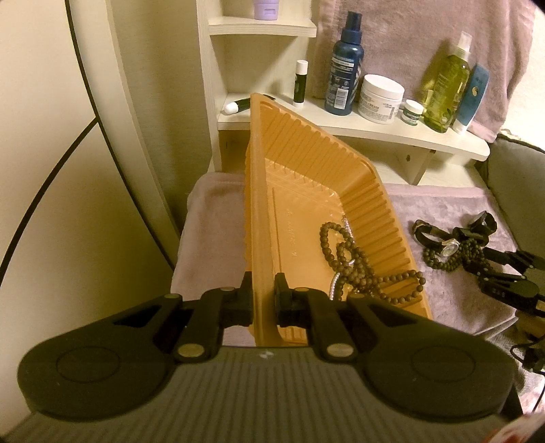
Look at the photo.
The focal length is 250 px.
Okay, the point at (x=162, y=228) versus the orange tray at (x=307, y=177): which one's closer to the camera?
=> The orange tray at (x=307, y=177)
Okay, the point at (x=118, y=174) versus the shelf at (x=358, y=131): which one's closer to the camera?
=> The shelf at (x=358, y=131)
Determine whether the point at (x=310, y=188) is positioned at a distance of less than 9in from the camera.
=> Nope
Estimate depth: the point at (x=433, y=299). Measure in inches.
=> 10.6in
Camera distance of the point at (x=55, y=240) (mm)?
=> 269mm
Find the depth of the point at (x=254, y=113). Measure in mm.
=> 230mm
